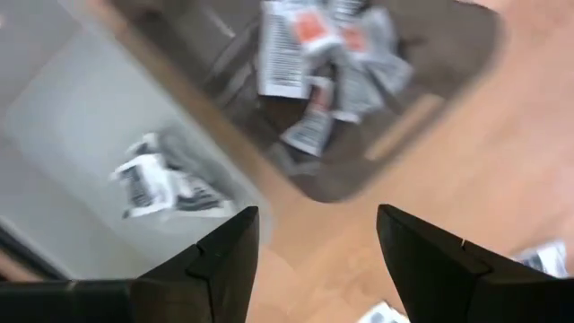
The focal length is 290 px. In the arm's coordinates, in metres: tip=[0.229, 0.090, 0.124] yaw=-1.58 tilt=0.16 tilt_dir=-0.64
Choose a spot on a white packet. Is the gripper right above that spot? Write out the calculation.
White packet: pixel (308, 134)
Where the gripper would land: (287, 154)
Error right in the picture ≈ 0.016 m
Error up in the picture ≈ 0.016 m
Picture right, in the arm's axes = (cos(yaw), sin(yaw)) = (cos(-1.58), sin(-1.58)) = (-0.009, -1.000)
Picture up, in the arm's axes = (-sin(yaw), cos(yaw)) = (1.000, -0.009)
Move = error right × picture right + error up × picture up = 0.016 × (-0.009, -1.000) + 0.016 × (1.000, -0.009) = (0.016, -0.016) m
New position = tip + move = (0.229, 0.090) + (0.016, -0.016) = (0.245, 0.074) m
Distance to move = √(0.016² + (-0.016)²) = 0.023 m
Lined up (within 0.02 m)? 0.023 ≥ 0.02, so no
